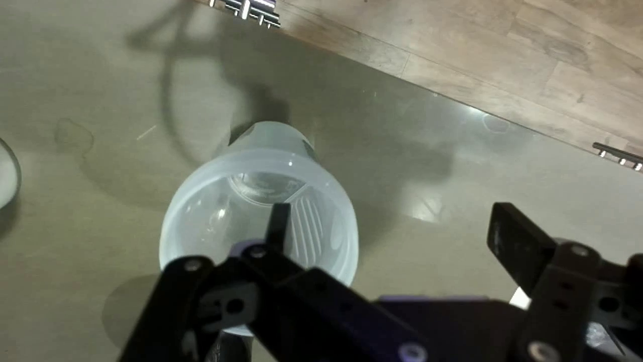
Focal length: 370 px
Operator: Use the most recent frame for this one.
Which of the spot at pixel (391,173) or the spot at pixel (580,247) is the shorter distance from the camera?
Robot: The spot at pixel (580,247)
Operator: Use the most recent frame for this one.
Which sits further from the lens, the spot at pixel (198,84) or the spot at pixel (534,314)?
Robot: The spot at pixel (198,84)
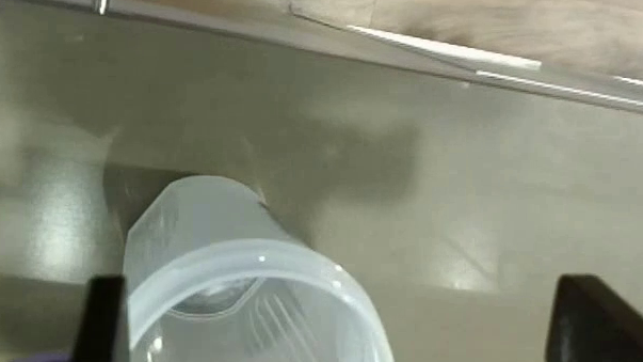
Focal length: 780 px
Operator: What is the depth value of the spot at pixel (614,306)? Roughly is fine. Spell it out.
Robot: Fifteen centimetres
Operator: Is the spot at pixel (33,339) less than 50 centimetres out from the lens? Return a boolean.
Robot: True
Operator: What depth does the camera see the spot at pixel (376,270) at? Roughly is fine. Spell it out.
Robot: Thirty-nine centimetres
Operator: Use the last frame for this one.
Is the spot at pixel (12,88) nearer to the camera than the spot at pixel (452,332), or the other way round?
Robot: The spot at pixel (12,88)
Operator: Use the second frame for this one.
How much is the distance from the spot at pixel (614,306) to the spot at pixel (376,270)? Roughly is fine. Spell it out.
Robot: Twenty-four centimetres
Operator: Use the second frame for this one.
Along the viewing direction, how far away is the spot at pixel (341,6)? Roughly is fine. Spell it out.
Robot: One hundred thirty-five centimetres
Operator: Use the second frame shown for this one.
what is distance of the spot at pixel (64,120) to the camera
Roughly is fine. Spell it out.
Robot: Thirty-three centimetres
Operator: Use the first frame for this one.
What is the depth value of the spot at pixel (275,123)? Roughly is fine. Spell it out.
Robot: Twenty-eight centimetres
